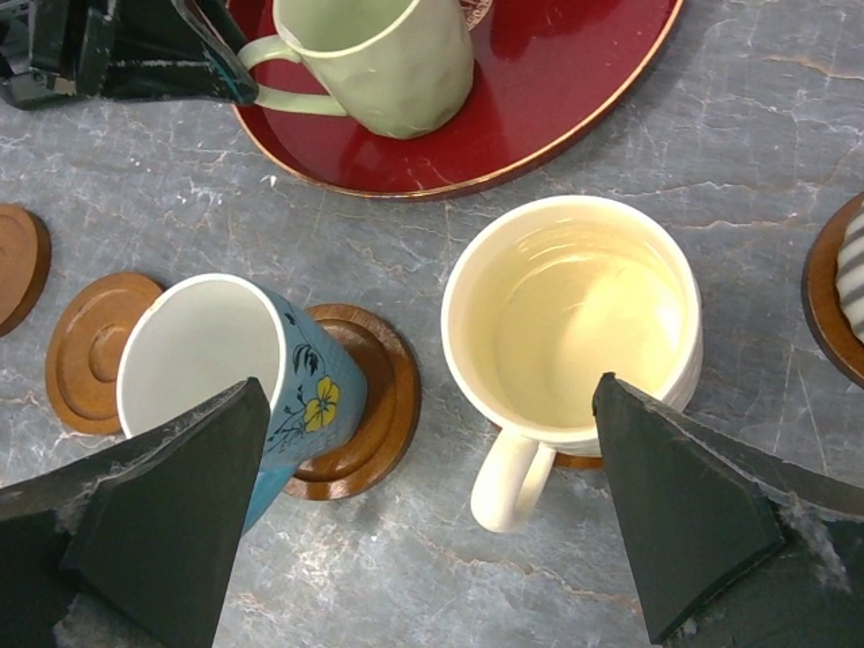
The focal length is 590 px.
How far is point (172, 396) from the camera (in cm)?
25.7
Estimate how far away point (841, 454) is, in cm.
25.1
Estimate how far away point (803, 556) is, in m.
0.066
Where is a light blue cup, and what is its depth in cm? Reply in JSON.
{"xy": [222, 331], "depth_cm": 26.7}
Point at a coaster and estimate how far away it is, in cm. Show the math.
Position in the image: (103, 313)
Edge pixels: (72, 428), (119, 273)
Apparent span = √((119 - 72)² + (428 - 273)²) = 162 px
True span ≈ 10.6 cm
Distance = focal length × true span / apparent span = 590 × 10.6 / 162 = 38.6 cm
